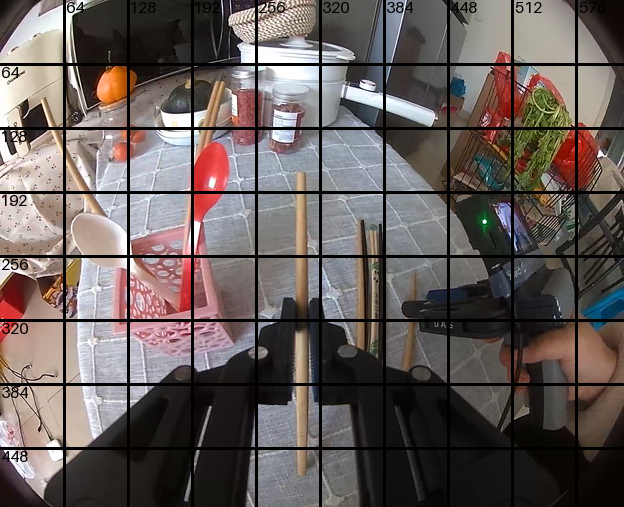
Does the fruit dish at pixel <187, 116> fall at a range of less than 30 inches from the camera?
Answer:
Yes.
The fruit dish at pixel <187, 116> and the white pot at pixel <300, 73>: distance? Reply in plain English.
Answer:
Around 8.1 inches.
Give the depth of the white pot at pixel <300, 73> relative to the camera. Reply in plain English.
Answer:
Maybe 13.1 inches.
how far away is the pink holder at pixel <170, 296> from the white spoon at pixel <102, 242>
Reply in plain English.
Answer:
~2.8 inches
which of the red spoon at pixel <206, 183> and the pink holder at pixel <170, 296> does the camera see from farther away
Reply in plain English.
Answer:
The pink holder is the farther one.
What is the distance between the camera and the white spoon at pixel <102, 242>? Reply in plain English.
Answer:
Approximately 4.8 inches.
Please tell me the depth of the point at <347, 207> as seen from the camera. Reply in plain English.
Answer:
13.3 inches from the camera.
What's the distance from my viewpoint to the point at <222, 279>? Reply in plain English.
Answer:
Roughly 9.9 inches from the viewpoint.
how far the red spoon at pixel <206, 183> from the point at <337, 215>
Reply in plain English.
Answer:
About 8.3 inches apart.
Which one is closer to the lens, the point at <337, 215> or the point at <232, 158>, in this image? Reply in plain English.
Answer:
Closer: the point at <337, 215>
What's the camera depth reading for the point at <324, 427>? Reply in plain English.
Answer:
Around 6.7 inches.
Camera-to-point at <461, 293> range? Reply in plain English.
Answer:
I'd say 8.2 inches.
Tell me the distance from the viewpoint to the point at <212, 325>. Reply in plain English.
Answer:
6.1 inches.
